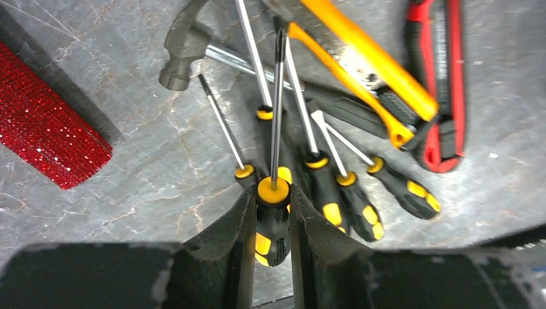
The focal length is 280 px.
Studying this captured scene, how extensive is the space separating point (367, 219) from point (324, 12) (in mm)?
168

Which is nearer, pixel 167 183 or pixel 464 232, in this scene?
pixel 167 183

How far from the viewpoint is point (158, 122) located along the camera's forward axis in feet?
0.639

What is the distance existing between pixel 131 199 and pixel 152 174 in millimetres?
33

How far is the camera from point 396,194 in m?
0.235

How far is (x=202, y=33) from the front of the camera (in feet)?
0.524

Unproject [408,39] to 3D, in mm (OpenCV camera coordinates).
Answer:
(83, -73, 175)

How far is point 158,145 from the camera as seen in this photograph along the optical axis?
0.204 meters

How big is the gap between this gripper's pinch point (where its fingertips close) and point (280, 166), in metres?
0.048

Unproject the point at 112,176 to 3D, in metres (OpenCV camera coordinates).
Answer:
(-0.128, 0.016, 0.214)

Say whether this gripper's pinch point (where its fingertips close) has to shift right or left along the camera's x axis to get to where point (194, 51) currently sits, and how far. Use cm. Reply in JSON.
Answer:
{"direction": "left", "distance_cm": 4.5}

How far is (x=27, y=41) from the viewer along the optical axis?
0.159 meters

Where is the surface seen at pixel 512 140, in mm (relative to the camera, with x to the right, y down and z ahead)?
(204, -14, 239)

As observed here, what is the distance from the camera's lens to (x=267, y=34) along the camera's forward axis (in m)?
0.171

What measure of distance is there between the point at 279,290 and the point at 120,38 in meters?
0.293

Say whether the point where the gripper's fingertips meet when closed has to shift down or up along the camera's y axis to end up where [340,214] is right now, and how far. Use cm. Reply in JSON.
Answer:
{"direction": "down", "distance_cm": 3.0}

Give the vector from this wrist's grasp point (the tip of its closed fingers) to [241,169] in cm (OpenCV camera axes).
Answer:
(-2.7, -0.7, 7.3)

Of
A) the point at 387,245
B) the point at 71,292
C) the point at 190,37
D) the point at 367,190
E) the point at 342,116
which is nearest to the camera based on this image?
the point at 71,292

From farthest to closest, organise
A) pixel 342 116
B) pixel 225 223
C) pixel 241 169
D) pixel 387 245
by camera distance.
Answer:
pixel 387 245, pixel 241 169, pixel 342 116, pixel 225 223

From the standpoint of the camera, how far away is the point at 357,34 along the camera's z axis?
15.9 centimetres

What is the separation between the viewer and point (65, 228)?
23.8 cm

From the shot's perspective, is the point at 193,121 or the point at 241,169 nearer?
the point at 193,121

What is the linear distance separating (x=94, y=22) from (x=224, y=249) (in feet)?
0.532

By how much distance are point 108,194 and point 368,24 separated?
0.756 feet

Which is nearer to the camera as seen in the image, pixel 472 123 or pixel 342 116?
pixel 342 116

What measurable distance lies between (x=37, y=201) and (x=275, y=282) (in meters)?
0.236

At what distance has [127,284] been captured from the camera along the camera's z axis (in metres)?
0.031
